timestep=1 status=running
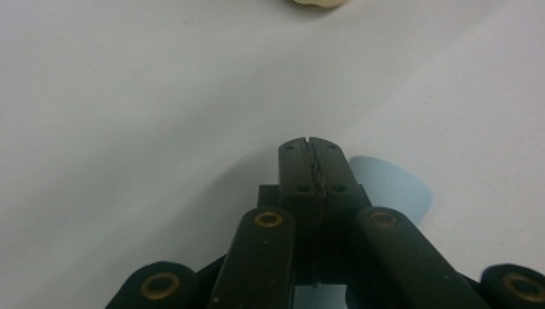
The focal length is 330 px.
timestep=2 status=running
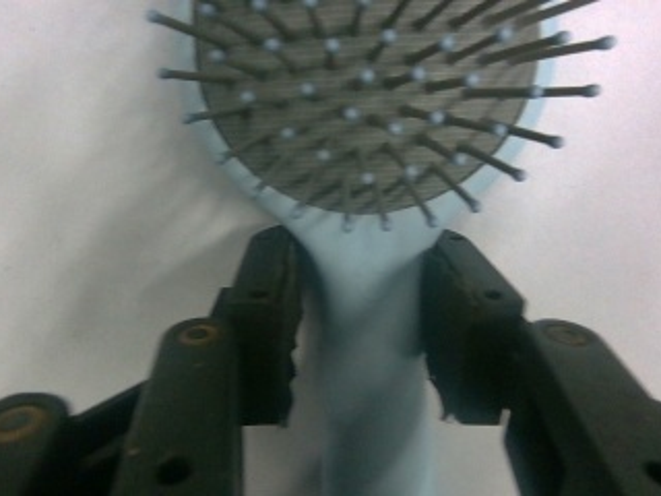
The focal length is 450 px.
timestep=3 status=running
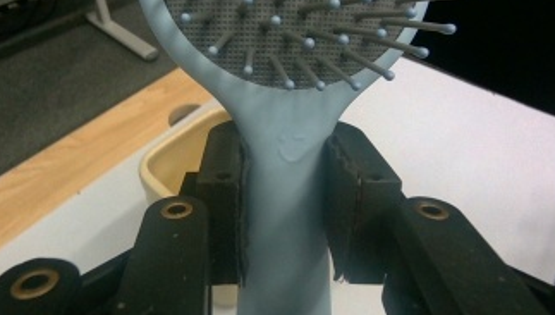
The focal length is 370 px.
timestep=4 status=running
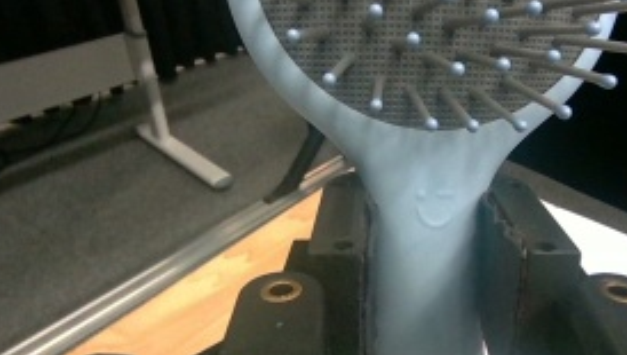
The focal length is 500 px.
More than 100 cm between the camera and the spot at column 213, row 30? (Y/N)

Y

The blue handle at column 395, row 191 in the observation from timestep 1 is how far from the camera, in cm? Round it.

11 cm

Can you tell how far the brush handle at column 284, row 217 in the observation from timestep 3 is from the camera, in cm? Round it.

9 cm

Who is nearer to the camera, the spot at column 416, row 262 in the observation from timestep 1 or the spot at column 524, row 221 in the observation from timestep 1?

the spot at column 416, row 262 in the observation from timestep 1

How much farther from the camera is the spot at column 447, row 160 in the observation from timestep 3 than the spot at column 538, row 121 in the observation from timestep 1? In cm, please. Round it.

25 cm

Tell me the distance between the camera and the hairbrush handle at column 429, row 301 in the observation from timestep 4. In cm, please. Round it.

9 cm

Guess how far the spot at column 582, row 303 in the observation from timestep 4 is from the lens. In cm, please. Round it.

6 cm

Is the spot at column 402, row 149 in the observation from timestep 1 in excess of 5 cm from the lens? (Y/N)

Y

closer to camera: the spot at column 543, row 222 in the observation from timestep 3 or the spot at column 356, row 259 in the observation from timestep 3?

the spot at column 356, row 259 in the observation from timestep 3

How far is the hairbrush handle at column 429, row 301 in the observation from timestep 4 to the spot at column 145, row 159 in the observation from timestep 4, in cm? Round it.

185 cm

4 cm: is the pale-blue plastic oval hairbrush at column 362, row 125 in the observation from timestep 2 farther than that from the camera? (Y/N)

Y

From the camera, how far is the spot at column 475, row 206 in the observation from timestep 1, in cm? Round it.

13 cm

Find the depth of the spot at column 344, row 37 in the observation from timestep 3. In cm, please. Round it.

8 cm

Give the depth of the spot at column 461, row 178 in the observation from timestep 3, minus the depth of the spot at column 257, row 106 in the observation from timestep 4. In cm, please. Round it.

-178 cm

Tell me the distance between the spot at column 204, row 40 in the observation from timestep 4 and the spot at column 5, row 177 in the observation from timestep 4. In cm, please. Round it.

106 cm

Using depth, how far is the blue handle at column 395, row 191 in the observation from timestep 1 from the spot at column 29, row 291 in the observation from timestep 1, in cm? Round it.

13 cm

